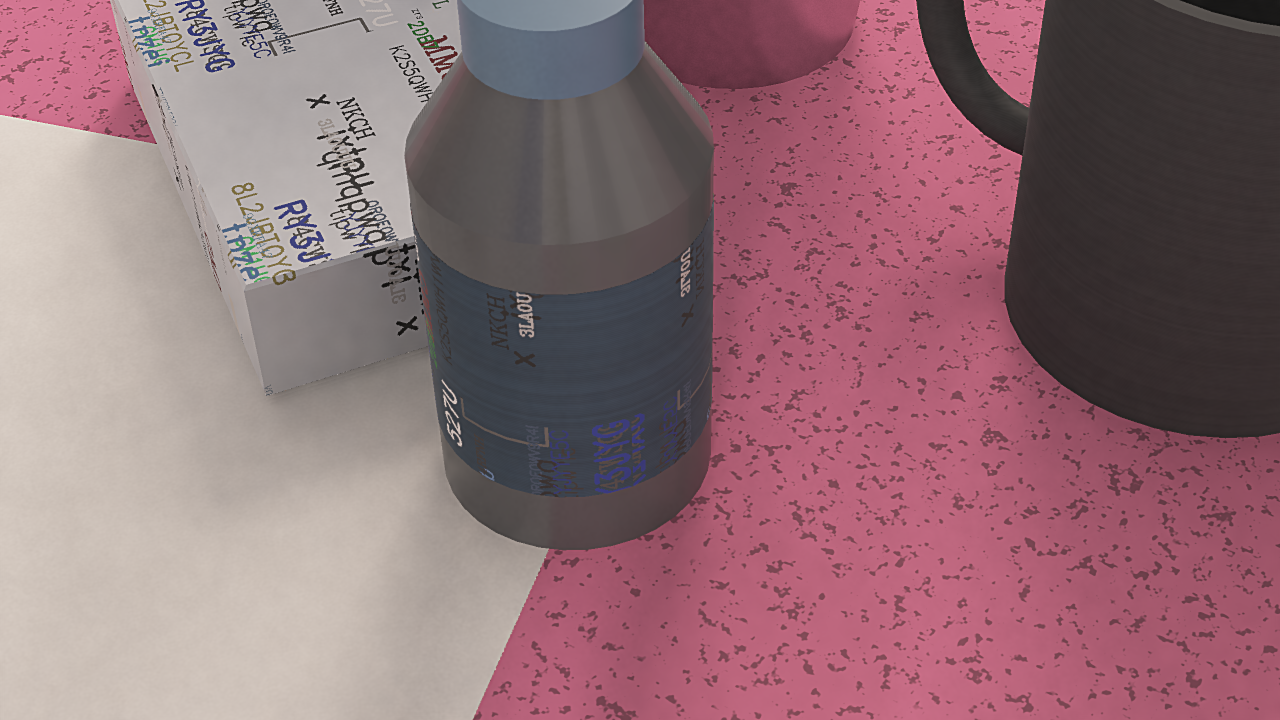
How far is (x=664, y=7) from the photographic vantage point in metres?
0.46

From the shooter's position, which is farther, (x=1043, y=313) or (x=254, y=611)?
(x=1043, y=313)

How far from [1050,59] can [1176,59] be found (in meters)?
0.04

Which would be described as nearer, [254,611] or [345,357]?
[254,611]

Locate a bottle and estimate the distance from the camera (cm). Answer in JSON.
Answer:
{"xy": [566, 272], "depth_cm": 32.1}

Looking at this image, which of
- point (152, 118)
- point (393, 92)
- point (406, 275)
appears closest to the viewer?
point (406, 275)

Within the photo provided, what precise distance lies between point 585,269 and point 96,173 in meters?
0.18

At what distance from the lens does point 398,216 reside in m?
0.39

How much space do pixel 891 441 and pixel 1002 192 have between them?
8.3 cm

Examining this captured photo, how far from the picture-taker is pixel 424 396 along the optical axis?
0.40 metres

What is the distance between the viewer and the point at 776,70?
471 mm

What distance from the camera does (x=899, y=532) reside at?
372 mm

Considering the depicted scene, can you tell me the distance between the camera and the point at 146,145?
0.46m

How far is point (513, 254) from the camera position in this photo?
31.9 centimetres

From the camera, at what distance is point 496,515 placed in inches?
14.54

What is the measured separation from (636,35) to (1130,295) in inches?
4.62

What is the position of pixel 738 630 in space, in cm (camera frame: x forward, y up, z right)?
(35.6, -4.9, 1.8)

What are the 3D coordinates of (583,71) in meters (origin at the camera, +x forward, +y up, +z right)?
(0.308, 0.045, -0.009)
